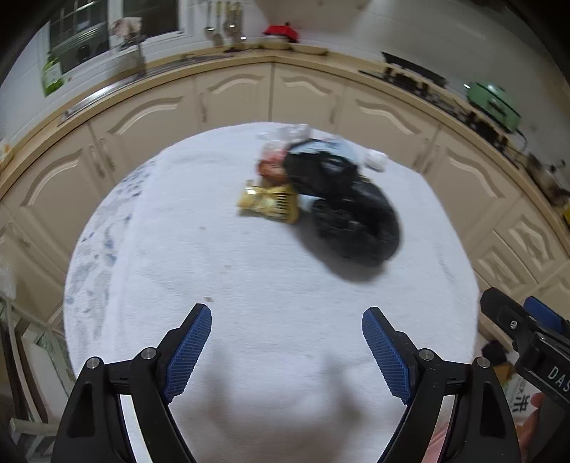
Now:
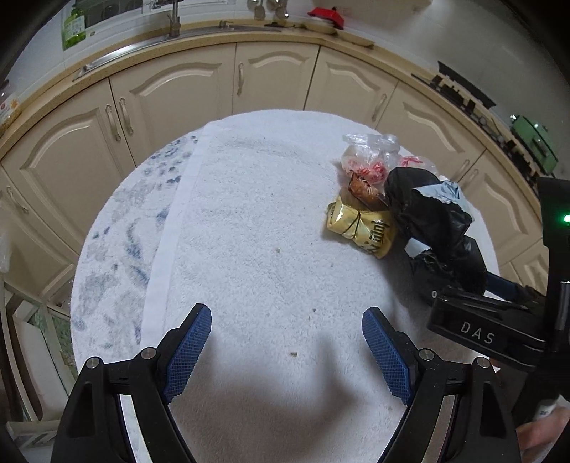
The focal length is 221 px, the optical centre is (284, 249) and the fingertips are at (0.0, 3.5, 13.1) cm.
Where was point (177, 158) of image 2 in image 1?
[140, 179]
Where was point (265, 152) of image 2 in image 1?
[202, 162]
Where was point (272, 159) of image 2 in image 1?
[207, 166]
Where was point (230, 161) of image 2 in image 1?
[175, 174]
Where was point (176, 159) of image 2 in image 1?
[139, 180]
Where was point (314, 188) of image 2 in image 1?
[236, 181]
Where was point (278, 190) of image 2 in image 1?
[209, 188]
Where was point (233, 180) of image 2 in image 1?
[176, 187]
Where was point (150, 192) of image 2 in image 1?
[121, 205]
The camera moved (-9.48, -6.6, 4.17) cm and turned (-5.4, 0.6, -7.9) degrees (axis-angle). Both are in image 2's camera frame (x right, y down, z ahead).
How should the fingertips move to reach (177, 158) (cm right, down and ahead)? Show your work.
Same point in image 1: (140, 179)
Lens distortion: too large to triangulate
Depth by eye ≈ 27.2 cm
Right of the camera ≈ -15.5 cm
Down from the camera ≈ -13.1 cm
Offset = (right, down, depth) − fingertips = (-15.5, -13.1, 27.2) − (0.0, 3.5, 13.1) = (-15.5, -16.6, 14.1) cm
Is that point where the fingertips would close? no
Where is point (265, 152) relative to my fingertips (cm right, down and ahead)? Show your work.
Same point in image 1: (202, 162)
Lens distortion: too large to triangulate
Depth by eye ≈ 29.9 cm
Right of the camera ≈ -2.8 cm
Down from the camera ≈ -14.1 cm
Offset = (right, down, depth) − fingertips = (-2.8, -14.1, 29.9) − (0.0, 3.5, 13.1) = (-2.8, -17.6, 16.8) cm
Is that point where the fingertips would close? no
